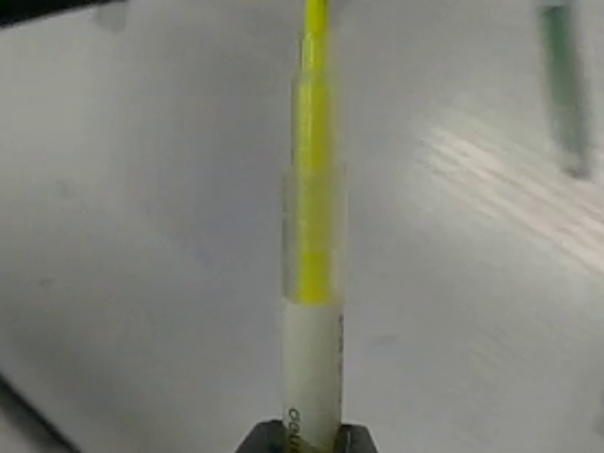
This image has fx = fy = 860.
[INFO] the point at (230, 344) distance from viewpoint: 0.318 m.
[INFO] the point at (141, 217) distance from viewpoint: 0.351 m.
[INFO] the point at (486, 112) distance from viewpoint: 0.287 m.
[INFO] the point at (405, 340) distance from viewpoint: 0.284 m.
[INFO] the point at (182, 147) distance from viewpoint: 0.347 m.
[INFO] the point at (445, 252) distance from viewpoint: 0.284 m.
